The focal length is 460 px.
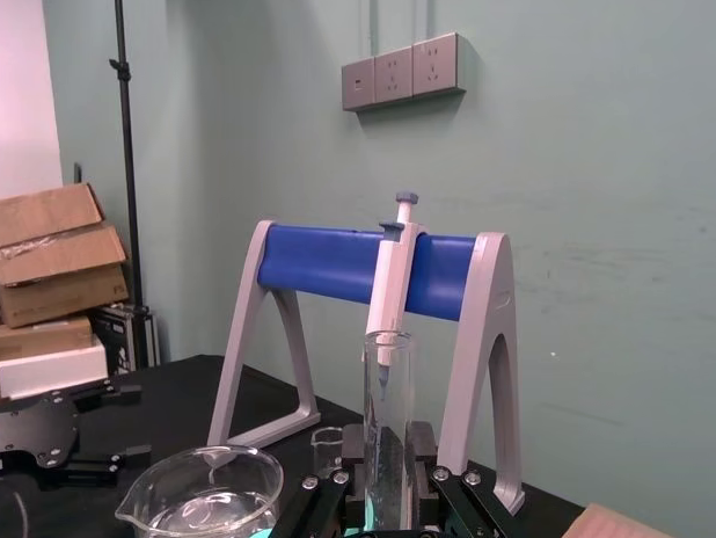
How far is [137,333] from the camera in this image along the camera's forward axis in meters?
1.165

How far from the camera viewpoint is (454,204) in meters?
0.821

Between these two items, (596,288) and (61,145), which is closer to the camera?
(596,288)

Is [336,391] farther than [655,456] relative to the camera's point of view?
Yes

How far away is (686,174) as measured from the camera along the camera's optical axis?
58.5cm

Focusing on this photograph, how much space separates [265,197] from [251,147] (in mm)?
143

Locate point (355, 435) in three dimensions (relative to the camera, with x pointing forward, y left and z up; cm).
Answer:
(15.9, 0.1, -5.8)

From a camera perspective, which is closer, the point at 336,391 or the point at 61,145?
the point at 336,391

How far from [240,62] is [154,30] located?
52.1 centimetres

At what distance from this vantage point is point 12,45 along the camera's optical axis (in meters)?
2.227

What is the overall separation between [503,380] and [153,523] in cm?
28.6

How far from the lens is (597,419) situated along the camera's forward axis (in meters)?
0.690

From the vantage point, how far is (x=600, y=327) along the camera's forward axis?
67.3cm

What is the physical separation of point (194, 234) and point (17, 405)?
882mm

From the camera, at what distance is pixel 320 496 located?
0.141m

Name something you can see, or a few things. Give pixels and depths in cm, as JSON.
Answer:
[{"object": "test tube", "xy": [386, 431], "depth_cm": 15.1}]

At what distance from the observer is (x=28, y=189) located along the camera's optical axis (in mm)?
2317

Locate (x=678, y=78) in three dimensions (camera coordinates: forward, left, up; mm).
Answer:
(580, -410, 244)
